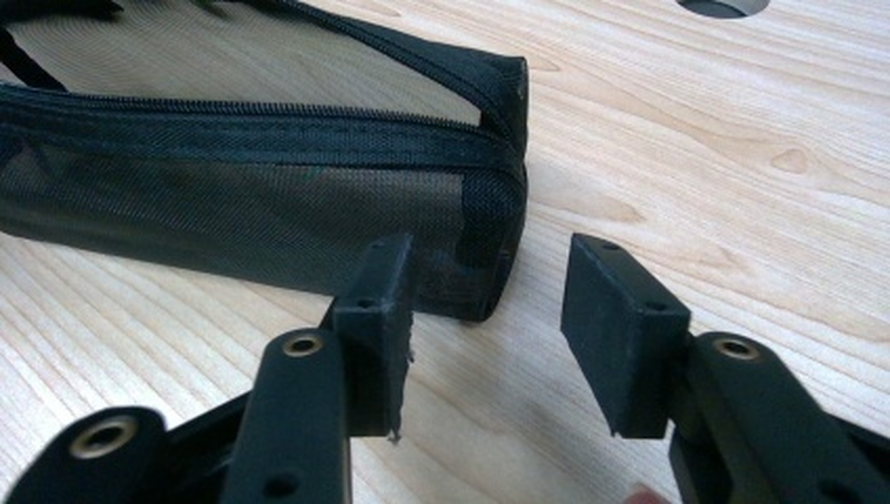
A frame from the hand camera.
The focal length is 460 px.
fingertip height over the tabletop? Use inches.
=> 1.7 in
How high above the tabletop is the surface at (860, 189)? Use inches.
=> 0.0 in
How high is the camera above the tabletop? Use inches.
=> 5.5 in
